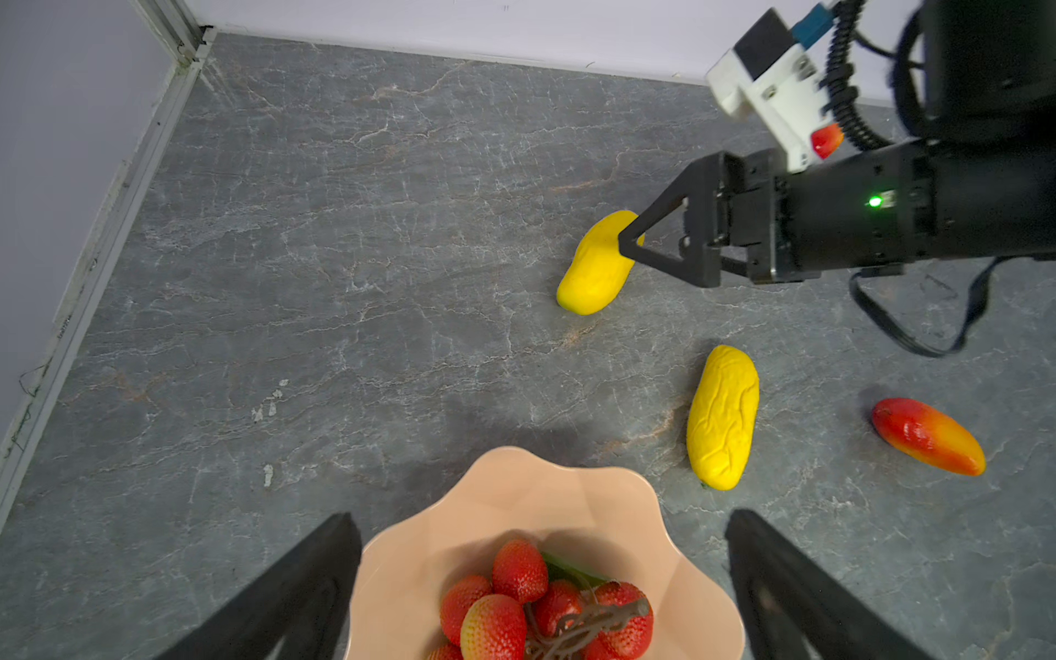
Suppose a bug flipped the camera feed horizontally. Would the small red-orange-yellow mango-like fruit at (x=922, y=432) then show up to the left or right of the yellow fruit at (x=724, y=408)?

left

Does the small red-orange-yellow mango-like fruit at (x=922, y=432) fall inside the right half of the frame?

yes

